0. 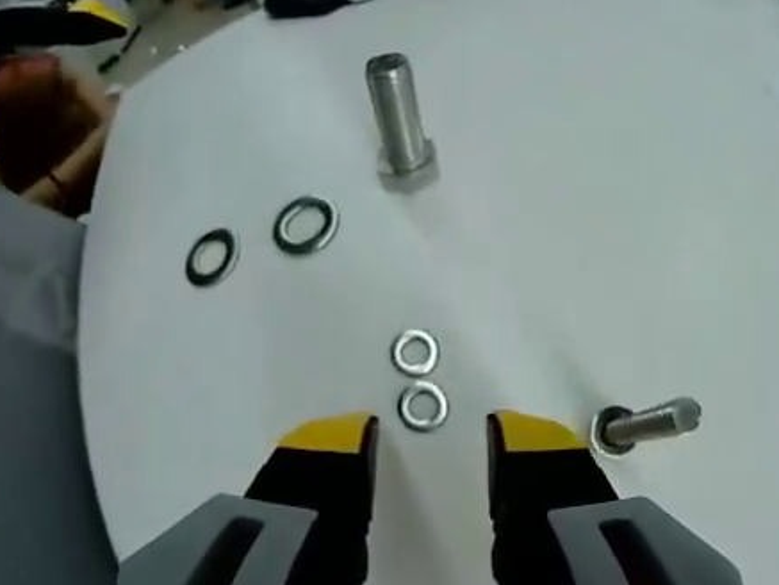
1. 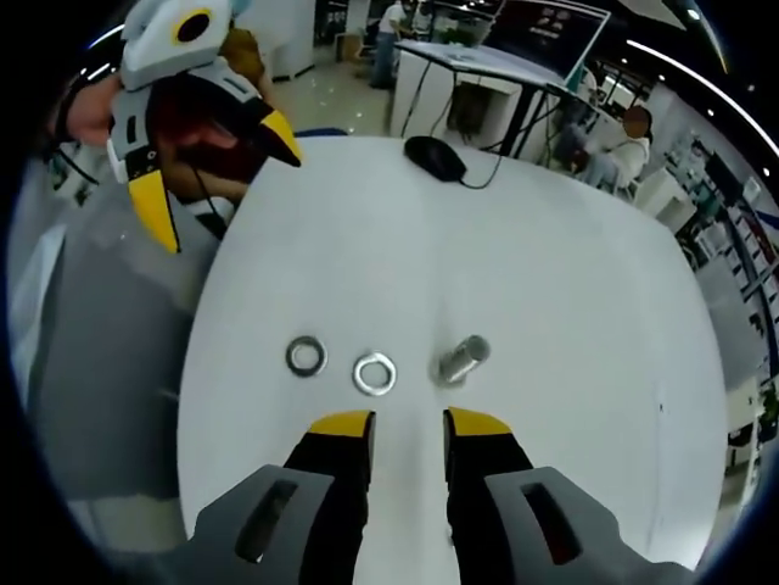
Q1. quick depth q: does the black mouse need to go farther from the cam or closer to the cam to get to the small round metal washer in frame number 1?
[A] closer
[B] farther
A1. [A]

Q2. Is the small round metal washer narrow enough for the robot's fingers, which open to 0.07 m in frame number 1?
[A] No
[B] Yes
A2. [B]

